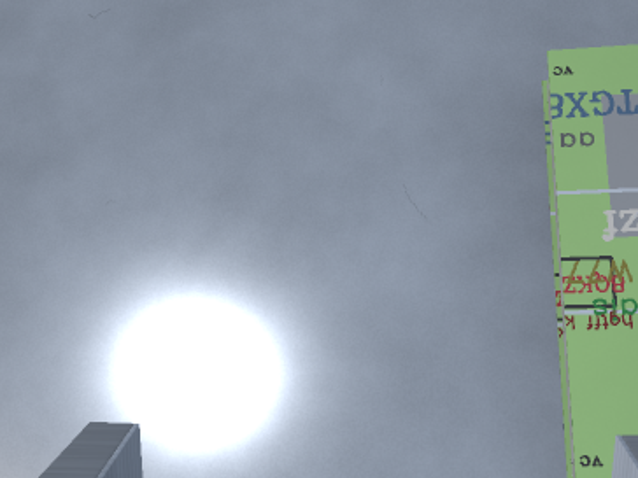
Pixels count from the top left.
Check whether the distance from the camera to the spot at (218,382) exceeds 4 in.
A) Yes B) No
A) Yes
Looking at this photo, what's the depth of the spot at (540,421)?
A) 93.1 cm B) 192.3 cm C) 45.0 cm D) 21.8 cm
D) 21.8 cm
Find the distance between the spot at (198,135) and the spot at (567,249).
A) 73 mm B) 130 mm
B) 130 mm
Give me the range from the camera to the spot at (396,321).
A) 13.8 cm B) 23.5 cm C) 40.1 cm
B) 23.5 cm
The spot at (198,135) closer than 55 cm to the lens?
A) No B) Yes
B) Yes
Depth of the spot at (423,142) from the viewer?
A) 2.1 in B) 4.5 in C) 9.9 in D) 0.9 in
C) 9.9 in
